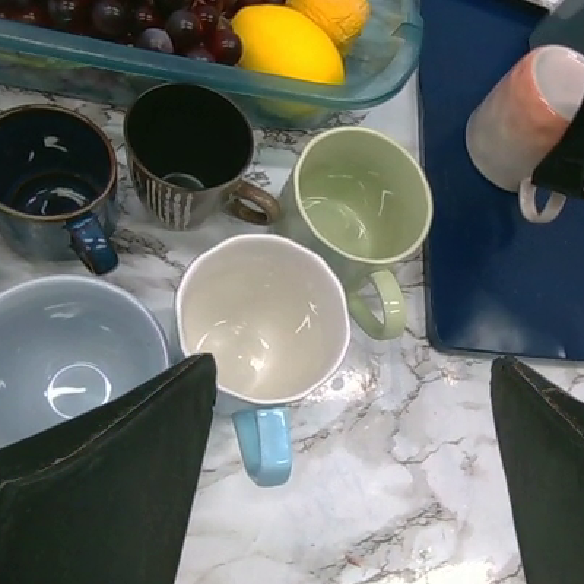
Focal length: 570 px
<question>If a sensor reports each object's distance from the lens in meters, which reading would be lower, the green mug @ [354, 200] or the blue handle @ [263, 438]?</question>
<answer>the blue handle</answer>
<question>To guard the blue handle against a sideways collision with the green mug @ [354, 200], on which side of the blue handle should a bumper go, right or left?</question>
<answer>right</answer>
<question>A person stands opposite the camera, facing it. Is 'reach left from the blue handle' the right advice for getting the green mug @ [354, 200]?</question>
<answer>yes</answer>
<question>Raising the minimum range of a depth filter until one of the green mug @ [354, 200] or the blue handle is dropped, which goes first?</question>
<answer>the blue handle</answer>
